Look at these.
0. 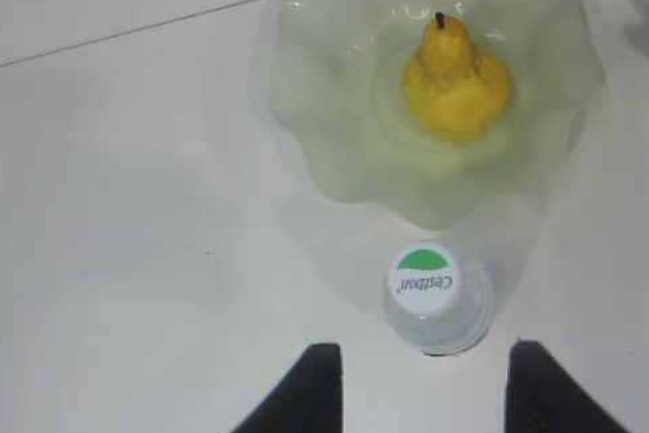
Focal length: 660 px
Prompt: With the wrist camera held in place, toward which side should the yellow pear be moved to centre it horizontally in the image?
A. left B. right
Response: A

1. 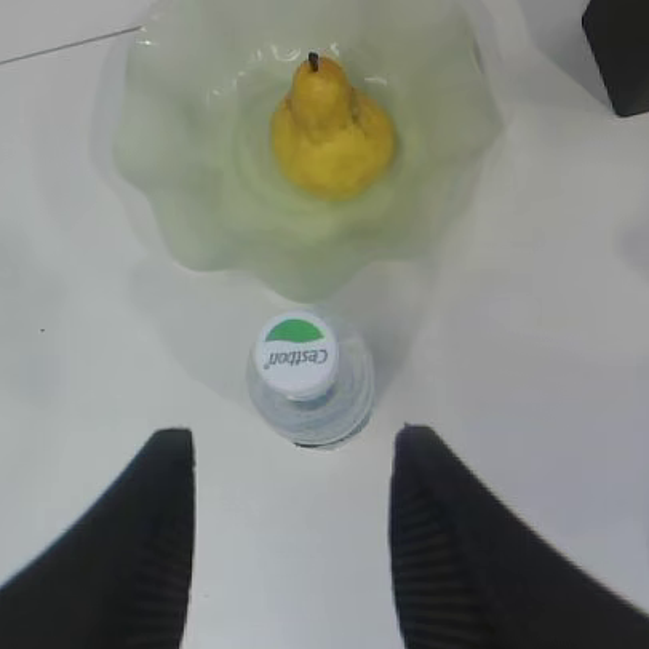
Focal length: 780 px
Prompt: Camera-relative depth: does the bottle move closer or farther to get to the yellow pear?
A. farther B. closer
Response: A

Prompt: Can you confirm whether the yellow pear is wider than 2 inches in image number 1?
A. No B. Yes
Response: B

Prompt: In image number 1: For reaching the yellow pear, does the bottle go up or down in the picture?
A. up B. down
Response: A

